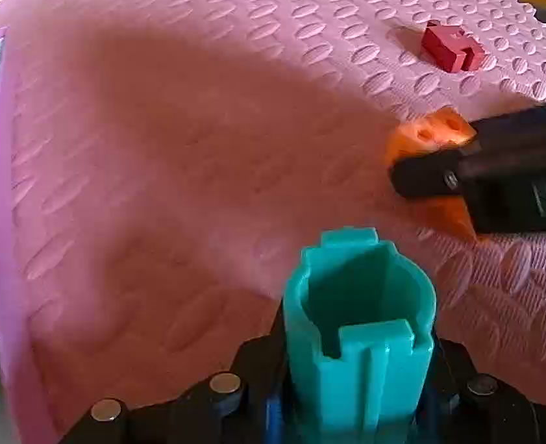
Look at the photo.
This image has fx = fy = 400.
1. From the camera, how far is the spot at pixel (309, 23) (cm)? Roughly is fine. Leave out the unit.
25
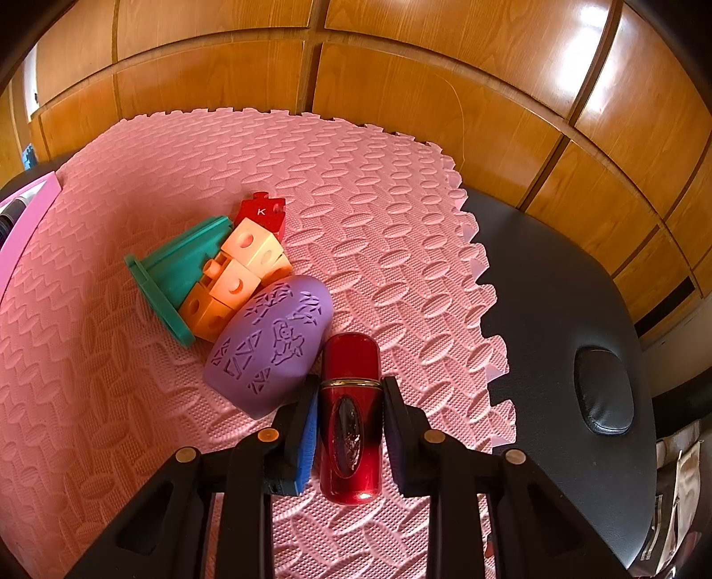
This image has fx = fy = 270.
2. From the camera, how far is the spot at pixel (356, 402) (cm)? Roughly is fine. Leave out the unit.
10
